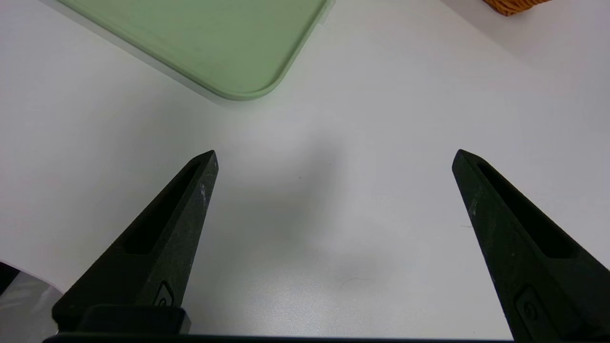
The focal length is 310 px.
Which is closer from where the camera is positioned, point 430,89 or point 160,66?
point 160,66

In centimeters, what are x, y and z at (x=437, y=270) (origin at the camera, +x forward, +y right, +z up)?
(23.8, 10.0, -7.5)

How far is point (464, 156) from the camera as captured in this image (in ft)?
0.356

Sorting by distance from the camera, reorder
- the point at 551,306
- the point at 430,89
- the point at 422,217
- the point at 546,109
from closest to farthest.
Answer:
the point at 551,306 → the point at 422,217 → the point at 430,89 → the point at 546,109

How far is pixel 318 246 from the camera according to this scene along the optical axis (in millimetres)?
214

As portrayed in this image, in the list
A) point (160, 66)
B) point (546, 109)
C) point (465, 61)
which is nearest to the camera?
point (160, 66)

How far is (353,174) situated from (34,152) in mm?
202

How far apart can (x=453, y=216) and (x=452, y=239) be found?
1.9cm

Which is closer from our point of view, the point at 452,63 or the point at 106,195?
the point at 106,195

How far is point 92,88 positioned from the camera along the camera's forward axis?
0.635ft

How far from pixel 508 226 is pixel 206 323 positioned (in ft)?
0.556

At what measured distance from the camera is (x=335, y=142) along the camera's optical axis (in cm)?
23.7

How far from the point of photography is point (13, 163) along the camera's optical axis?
172 millimetres

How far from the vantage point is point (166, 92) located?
0.679 feet

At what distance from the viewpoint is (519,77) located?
32.0 centimetres

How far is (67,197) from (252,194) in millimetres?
106

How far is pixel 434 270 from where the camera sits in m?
0.237

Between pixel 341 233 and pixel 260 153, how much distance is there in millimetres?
81

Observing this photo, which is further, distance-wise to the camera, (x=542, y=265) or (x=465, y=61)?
(x=465, y=61)

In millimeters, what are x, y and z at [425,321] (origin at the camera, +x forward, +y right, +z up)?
(225, 87, -109)

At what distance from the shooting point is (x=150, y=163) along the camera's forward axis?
0.636 feet

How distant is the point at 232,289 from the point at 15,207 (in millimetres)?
127

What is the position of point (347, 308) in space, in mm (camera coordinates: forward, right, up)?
(210, 27, -92)
